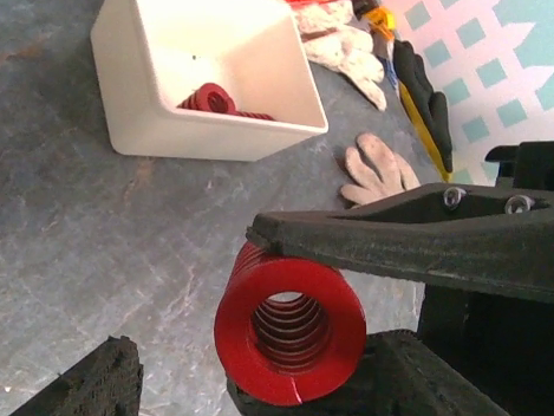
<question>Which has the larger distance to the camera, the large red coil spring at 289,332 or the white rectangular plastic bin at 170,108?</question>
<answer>The white rectangular plastic bin.</answer>
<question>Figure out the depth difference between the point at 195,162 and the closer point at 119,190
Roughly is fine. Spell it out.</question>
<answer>Five centimetres.</answer>
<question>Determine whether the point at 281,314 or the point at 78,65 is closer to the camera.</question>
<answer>The point at 281,314.</answer>
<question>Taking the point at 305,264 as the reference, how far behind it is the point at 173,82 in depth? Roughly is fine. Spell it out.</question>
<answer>Twenty-six centimetres.</answer>
